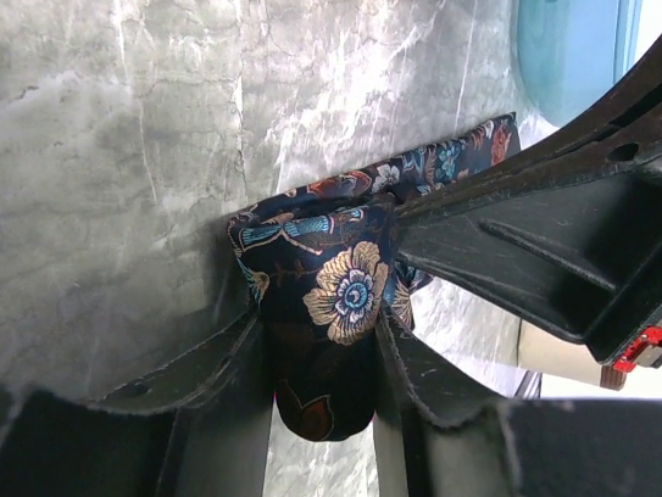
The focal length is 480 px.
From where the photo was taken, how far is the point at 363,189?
177mm

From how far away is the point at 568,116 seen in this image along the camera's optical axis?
39.6 cm

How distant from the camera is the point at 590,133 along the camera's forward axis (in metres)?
0.15

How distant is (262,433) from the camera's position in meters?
0.12

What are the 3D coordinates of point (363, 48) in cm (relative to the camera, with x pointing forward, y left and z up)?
(18.5, -1.3, 7.8)

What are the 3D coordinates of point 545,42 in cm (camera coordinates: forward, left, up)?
(36.5, -16.7, 16.1)

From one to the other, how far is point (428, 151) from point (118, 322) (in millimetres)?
173

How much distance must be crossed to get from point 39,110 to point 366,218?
6.9cm

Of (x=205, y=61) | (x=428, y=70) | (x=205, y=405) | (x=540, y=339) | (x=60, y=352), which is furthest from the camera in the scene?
(x=540, y=339)

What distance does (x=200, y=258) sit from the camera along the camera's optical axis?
0.419ft

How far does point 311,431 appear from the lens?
117 mm

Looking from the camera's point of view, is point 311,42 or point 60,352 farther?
point 311,42

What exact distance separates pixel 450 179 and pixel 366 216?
16.1 centimetres

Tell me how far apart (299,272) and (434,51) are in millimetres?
183

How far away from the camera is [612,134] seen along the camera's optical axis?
0.488 ft

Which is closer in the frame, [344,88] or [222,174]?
[222,174]

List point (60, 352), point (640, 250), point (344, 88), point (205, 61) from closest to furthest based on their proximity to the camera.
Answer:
point (60, 352) < point (205, 61) < point (640, 250) < point (344, 88)

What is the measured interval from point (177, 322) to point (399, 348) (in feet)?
0.20

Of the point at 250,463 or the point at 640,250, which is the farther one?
the point at 640,250

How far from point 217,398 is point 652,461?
0.06 meters

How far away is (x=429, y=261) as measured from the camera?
0.538 feet

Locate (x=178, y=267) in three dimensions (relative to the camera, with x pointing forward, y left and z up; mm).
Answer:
(122, 39, -5)

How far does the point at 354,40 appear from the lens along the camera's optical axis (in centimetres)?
17.9
